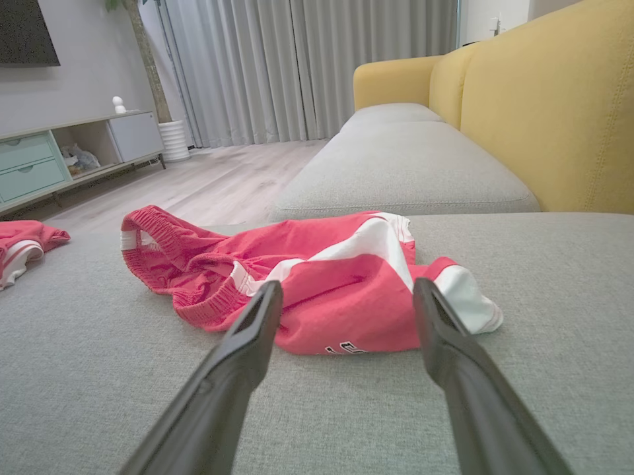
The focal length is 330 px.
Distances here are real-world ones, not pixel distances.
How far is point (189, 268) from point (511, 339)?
0.285m

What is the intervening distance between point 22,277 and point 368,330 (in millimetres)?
457

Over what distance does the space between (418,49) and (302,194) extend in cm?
325.4

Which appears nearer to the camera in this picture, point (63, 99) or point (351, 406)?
point (351, 406)

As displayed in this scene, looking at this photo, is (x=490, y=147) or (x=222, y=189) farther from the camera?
(x=222, y=189)

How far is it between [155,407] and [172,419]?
0.600 ft

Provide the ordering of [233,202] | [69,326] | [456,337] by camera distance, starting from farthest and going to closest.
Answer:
[233,202]
[69,326]
[456,337]

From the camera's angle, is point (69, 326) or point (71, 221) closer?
point (69, 326)

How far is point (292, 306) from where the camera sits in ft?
0.764

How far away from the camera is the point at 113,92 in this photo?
2969 millimetres

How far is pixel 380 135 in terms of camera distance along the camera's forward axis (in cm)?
117.7

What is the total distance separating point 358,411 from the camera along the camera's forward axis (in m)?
0.184

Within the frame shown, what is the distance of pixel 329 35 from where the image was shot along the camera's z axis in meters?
3.360

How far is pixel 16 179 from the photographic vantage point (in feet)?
6.206

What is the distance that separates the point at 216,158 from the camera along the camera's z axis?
3.274 m

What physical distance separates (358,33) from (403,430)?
3.789 meters

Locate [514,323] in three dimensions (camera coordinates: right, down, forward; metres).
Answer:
(0.146, 0.064, 0.226)

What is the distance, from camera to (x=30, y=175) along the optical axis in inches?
77.39

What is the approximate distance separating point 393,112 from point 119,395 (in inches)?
81.60

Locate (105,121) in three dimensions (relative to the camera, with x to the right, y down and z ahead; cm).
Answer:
(-151.7, -83.2, 250.1)

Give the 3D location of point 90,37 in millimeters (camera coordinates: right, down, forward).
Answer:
(-1797, -1589, 2765)

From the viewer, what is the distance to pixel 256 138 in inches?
154.29

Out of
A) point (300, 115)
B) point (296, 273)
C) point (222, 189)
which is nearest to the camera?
point (296, 273)
